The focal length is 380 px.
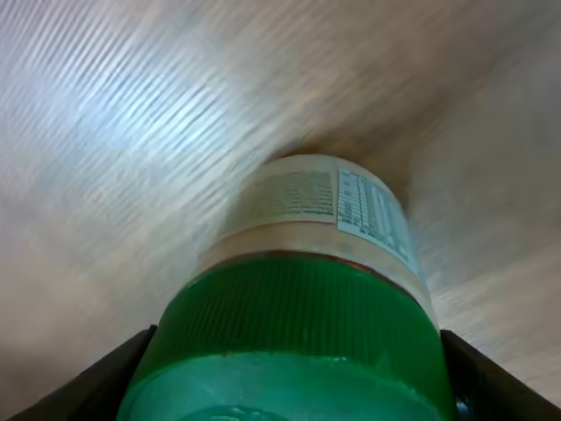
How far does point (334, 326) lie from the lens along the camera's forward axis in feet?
0.203

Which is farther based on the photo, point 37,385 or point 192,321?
point 37,385

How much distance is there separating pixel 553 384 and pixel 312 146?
0.144 metres

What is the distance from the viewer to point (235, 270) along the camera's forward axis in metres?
0.076

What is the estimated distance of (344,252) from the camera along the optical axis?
7.8cm

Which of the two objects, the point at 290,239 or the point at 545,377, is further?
the point at 545,377

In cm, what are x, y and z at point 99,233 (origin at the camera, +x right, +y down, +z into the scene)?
(-8.1, 1.0, 17.3)

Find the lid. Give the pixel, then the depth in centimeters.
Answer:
(295, 340), 5.9 centimeters

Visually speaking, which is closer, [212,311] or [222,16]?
[212,311]

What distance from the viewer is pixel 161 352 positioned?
67 millimetres

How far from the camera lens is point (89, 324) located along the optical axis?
0.684 feet

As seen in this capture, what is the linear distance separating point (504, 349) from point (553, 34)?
0.119 metres

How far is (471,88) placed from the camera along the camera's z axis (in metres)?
0.110

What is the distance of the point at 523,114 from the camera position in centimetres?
11.0

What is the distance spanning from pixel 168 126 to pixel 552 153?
0.128 metres

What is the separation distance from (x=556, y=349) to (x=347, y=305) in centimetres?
13.3

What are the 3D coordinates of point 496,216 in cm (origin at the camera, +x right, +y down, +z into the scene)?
(7.4, 0.2, 12.6)

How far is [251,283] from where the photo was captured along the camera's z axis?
0.071m
